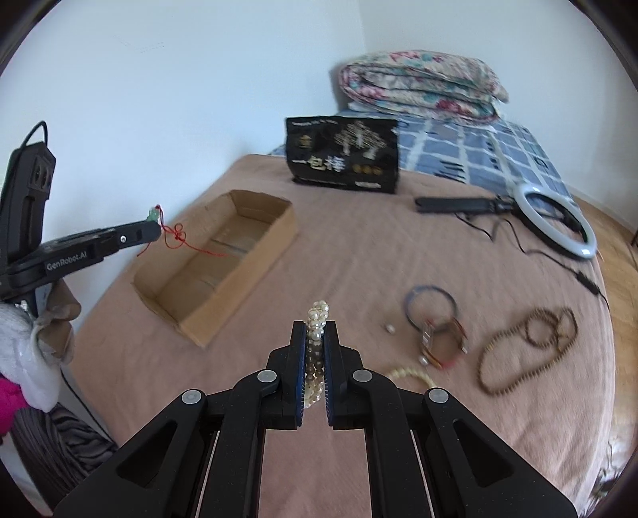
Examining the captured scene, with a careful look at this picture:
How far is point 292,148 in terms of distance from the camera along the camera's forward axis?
482mm

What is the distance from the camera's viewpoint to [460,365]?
0.228 metres

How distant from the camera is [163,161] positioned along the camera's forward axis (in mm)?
473

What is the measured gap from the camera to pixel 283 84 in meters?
0.695

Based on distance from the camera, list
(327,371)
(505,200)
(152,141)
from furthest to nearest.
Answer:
(152,141) > (505,200) > (327,371)

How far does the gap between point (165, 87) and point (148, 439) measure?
65.5 centimetres

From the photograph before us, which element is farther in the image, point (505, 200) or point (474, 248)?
point (505, 200)

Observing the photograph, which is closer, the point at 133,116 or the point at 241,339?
the point at 241,339

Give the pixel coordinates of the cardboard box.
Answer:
(223, 274)

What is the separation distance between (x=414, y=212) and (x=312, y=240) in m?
0.194

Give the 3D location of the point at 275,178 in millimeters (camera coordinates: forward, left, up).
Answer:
(576, 96, 213)

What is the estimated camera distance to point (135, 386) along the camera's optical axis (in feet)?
0.866

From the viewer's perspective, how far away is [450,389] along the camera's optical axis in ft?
0.701

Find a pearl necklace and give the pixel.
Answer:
[316, 314]

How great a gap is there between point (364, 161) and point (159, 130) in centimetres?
47.7

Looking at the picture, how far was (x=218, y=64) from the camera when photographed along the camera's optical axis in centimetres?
46.7

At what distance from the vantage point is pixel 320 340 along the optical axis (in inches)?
4.46

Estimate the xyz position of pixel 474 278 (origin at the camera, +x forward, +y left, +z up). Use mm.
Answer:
(302, -233, -20)

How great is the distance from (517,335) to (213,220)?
0.538 meters
